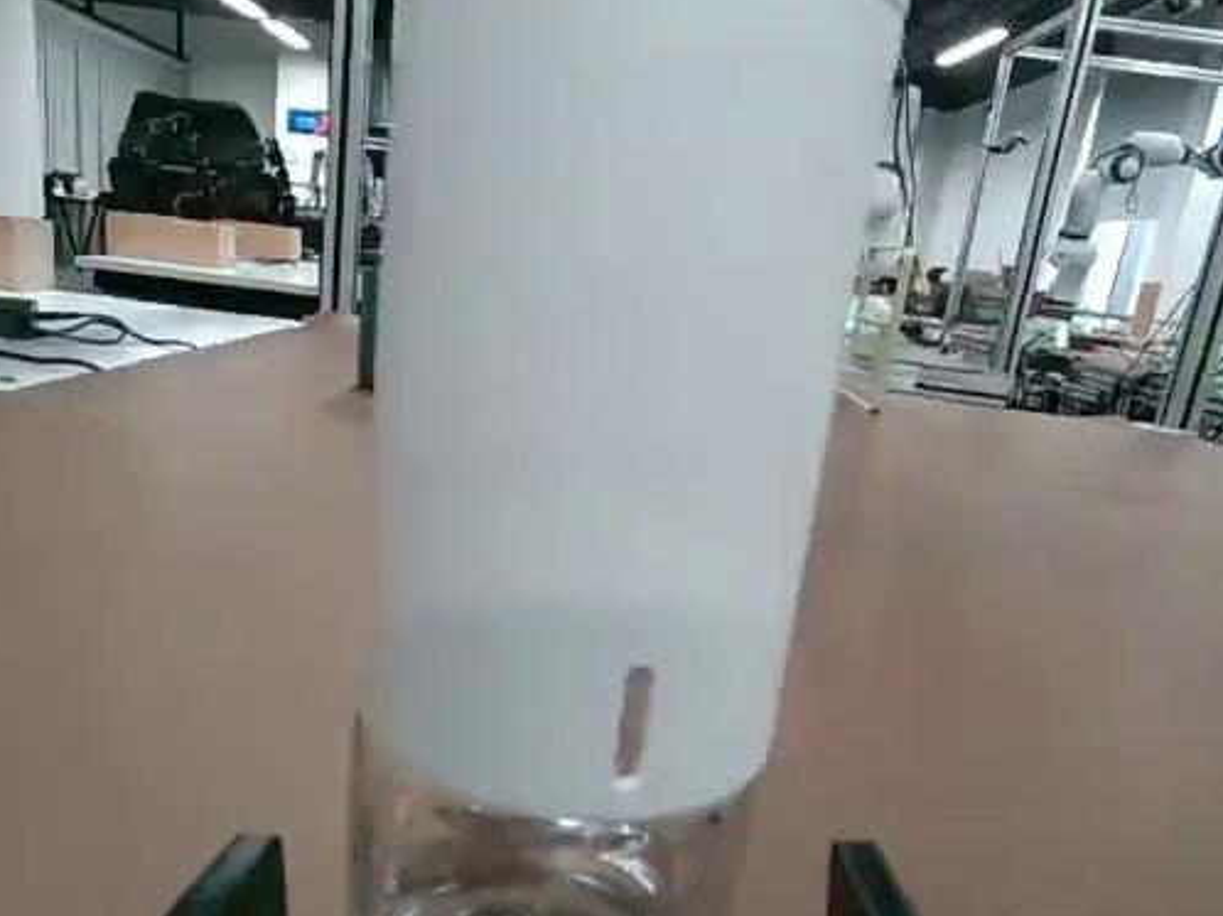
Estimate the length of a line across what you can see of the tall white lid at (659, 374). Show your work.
Real size ≈ 5.5 cm
Edges: (382, 359), (834, 384)
Size in the image = √((834 − 382)² + (384 − 359)²) = 453 px
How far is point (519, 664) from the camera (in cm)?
11.4
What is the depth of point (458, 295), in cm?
10.5
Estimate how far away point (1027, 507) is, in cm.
68.8
